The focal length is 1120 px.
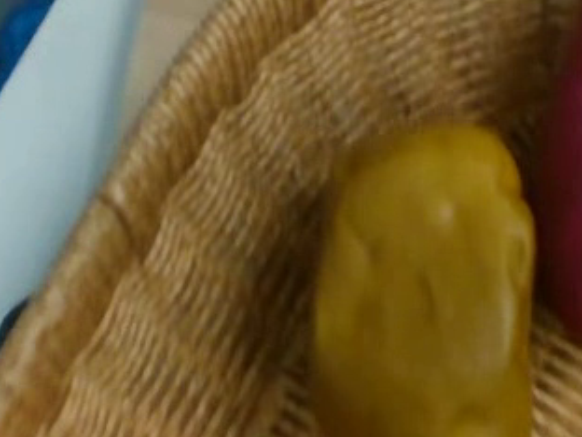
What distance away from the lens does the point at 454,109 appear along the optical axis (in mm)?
319

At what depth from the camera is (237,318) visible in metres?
0.30

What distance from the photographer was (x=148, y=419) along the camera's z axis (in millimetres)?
285

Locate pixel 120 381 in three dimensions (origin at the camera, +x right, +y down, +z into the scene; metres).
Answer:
(-0.042, 0.040, 0.276)

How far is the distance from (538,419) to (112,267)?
0.12 meters

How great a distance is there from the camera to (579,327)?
0.28 m

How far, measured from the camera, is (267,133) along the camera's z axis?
29.5cm

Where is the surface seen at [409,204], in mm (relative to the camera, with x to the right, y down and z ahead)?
(27, -3, 262)

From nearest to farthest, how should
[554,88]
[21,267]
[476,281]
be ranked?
[476,281] → [554,88] → [21,267]

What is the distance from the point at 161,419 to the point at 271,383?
0.107 feet

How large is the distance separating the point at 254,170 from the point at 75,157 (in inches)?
3.26

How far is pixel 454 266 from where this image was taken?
25.6cm

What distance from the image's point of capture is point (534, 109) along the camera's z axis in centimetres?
32.1

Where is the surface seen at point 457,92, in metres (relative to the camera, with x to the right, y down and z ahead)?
(0.047, -0.035, 0.319)

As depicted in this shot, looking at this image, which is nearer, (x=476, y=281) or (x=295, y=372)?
(x=476, y=281)

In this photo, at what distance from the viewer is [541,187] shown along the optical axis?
28.7 cm

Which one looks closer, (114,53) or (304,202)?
(304,202)

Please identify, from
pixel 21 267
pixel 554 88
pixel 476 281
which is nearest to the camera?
pixel 476 281

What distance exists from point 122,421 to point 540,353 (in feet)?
0.37

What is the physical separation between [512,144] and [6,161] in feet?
0.51

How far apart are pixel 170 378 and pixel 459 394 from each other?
78 millimetres

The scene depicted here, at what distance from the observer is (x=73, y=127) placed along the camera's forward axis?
360mm
